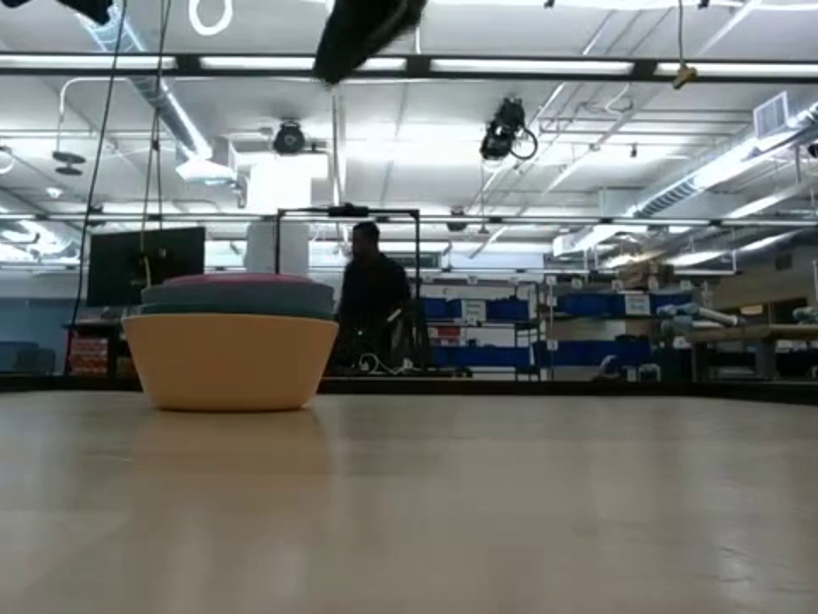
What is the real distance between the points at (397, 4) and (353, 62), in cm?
7.6
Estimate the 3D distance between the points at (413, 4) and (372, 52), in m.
0.068
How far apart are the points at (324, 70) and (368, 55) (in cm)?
4.9
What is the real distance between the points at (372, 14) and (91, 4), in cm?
25.2
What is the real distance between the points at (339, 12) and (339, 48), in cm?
2.2
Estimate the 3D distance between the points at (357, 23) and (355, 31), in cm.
0.5
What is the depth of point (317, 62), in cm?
39.1
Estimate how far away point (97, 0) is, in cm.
43.5
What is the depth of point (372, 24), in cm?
37.0
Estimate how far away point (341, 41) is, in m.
0.381
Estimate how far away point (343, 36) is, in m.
0.379
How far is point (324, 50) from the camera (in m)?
0.386
